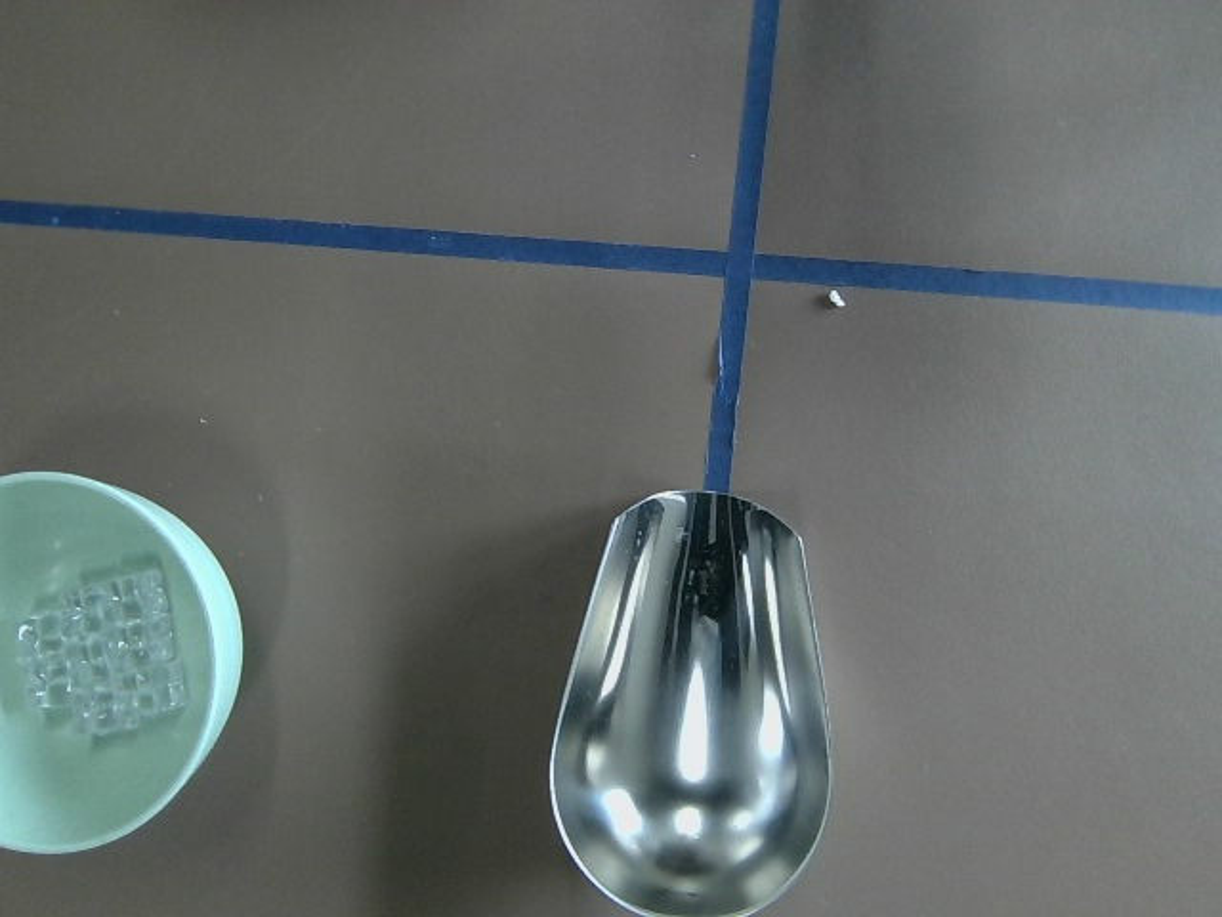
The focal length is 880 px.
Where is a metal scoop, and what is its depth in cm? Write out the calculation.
Position in the image: (690, 749)
Endpoints: (562, 703), (823, 703)
Size in the image = 823 − 562 = 261 px
Real size ≈ 9.5 cm
Depth = focal length × real size / size in the image = 880 × 9.5 / 261 = 32.0 cm
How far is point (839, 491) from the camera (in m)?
0.34
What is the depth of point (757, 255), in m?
0.35
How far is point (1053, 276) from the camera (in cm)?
33.5
